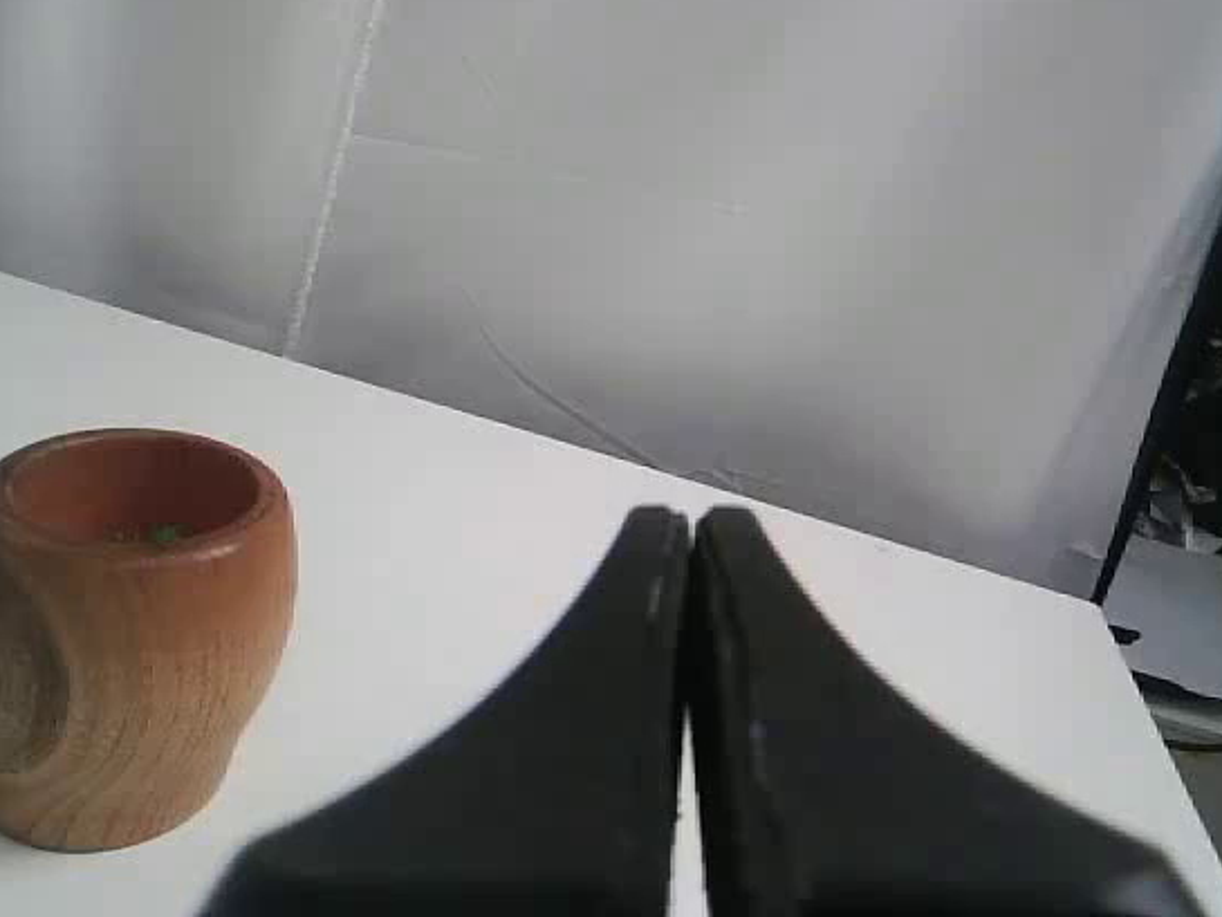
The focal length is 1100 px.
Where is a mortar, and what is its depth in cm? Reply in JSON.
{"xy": [124, 626], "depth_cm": 31.2}
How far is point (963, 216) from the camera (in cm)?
74.4
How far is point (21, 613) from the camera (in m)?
0.307
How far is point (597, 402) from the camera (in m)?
0.824
